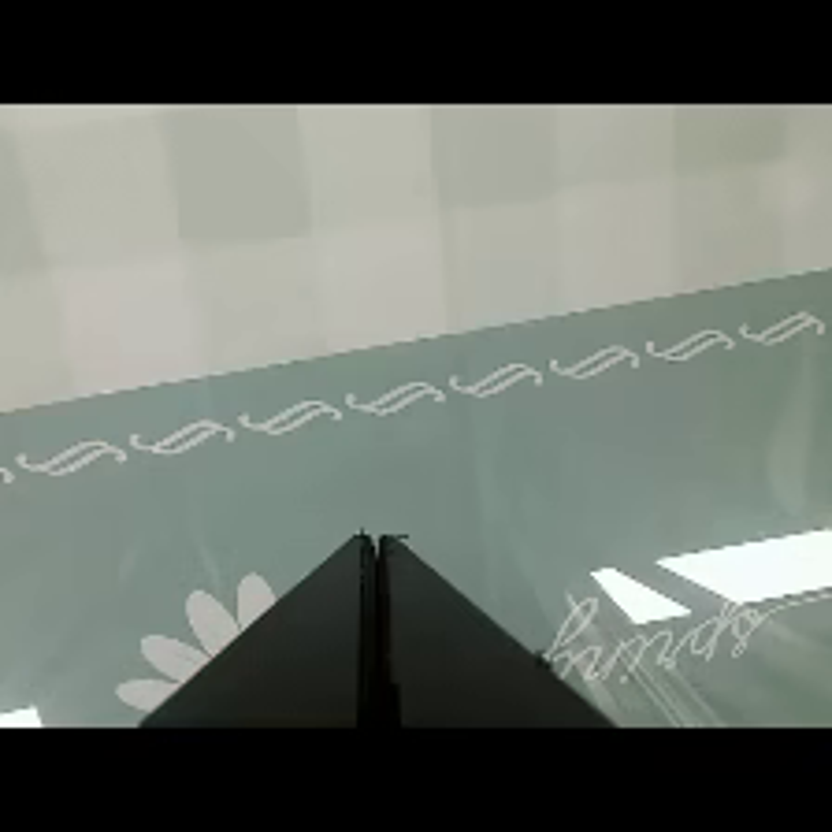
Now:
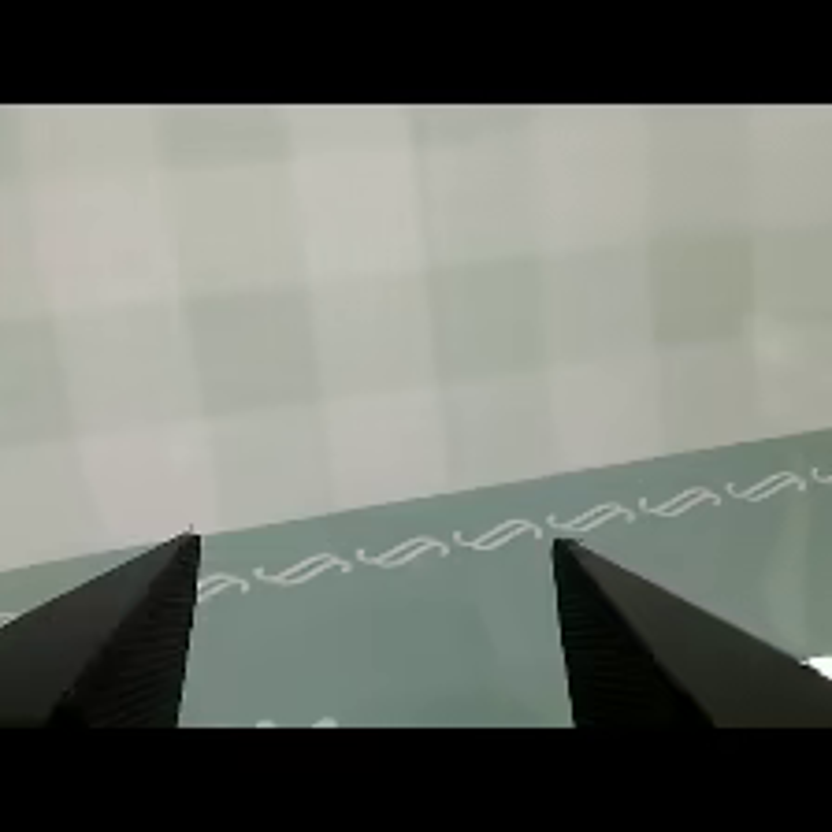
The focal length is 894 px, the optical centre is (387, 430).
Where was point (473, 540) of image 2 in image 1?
[471, 386]
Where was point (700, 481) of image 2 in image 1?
[712, 323]
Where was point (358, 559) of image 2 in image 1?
[348, 406]
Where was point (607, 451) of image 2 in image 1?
[614, 291]
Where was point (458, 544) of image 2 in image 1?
[454, 390]
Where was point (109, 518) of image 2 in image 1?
[83, 362]
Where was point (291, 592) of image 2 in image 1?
[279, 440]
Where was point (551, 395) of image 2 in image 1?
[556, 229]
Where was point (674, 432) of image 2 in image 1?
[687, 271]
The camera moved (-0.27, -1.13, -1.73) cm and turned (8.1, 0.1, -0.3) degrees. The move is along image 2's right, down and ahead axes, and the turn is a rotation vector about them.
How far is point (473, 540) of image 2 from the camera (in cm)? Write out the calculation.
Match in image 1: (471, 386)
Lens distortion: small
Corrected for the turn = (471, 386) rotated by (-8.1, -0.1, 0.3) degrees = (470, 513)
Parallax in y = 513 - 540 = -27 px
Pixels from centre = 513 - 430 = 83 px
Depth = (focal length × move down - pixels from centre × move ahead) / parallax = (894 × (-1.13) - 83 × (-1.73)) / (-27) = (-1010.22 - (-143.59)) / (-27) = -866.63 / (-27) = 32.1 cm
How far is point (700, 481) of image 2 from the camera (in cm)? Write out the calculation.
Match in image 1: (712, 323)
Lens distortion: small
Corrected for the turn = (712, 323) rotated by (-8.1, -0.1, 0.3) degrees = (708, 452)
Parallax in y = 452 - 481 = -29 px
Pixels from centre = 452 - 430 = 22 px
Depth = (focal length × move down - pixels from centre × move ahead) / parallax = (894 × (-1.13) - 22 × (-1.73)) / (-29) = (-1010.22 - (-38.06)) / (-29) = -972.16 / (-29) = 33.5 cm
